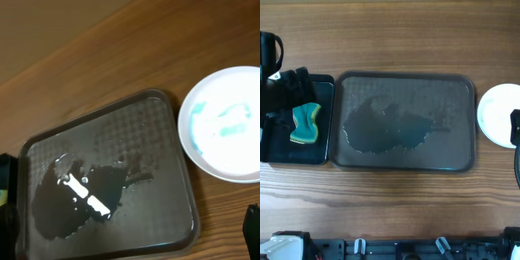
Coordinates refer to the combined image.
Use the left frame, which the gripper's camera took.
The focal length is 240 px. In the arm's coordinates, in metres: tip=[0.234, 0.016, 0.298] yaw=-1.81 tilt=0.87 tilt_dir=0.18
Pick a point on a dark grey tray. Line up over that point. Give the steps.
Dark grey tray: at (141, 123)
Where the gripper would land: (219, 214)
Offset right in the picture ≈ -0.129 m
Offset up in the picture ≈ 0.170 m
Picture right, in the arm's axes = (cos(yaw), sin(yaw)) = (cos(-1.81), sin(-1.81)) = (-0.237, -0.972)
Picture up, in the arm's axes = (-sin(yaw), cos(yaw)) = (0.972, -0.237)
Move = offset right × picture right + offset up × picture up = -0.129 × (-0.237, -0.972) + 0.170 × (0.972, -0.237) = (0.196, 0.085) m
Goal = tip + move = (0.234, 0.016) + (0.196, 0.085) = (0.430, 0.101) m
Length of the move = √(0.196² + 0.085²) = 0.214 m
Lined up to begin with (within 0.02 m)? 0.214 ≥ 0.02, so no
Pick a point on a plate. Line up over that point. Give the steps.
Plate: at (245, 123)
Where the gripper would land: (219, 214)
Offset right in the picture ≈ 0.057 m
Offset up in the picture ≈ 0.138 m
Picture right, in the arm's axes = (cos(yaw), sin(yaw)) = (cos(-1.81), sin(-1.81)) = (-0.237, -0.972)
Picture up, in the arm's axes = (-sin(yaw), cos(yaw)) = (0.972, -0.237)
Move = offset right × picture right + offset up × picture up = 0.057 × (-0.237, -0.972) + 0.138 × (0.972, -0.237) = (0.121, -0.088) m
Goal = tip + move = (0.234, 0.016) + (0.121, -0.088) = (0.355, -0.072) m
Length of the move = √(0.121² + (-0.088)²) = 0.150 m
Lined up to begin with (within 0.02 m)? 0.150 ≥ 0.02, so no
